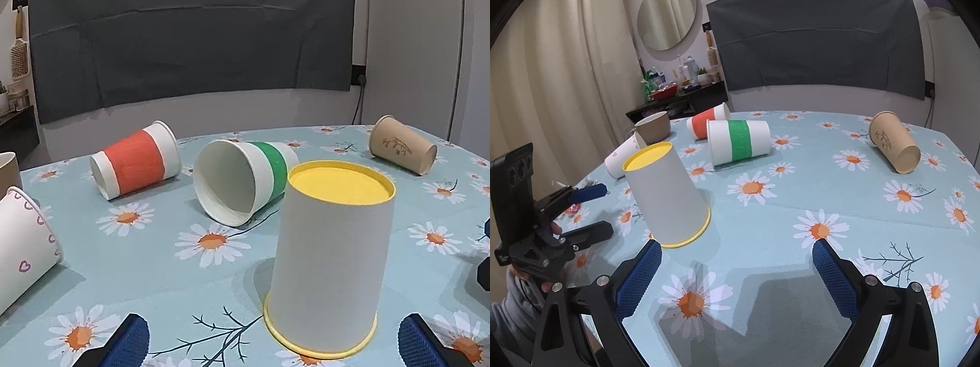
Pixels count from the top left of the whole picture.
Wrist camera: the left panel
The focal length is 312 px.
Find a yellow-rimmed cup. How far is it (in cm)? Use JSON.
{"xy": [331, 254], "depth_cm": 13.5}
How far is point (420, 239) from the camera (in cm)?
26.8
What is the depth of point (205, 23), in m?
0.816
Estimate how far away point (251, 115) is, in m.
1.053
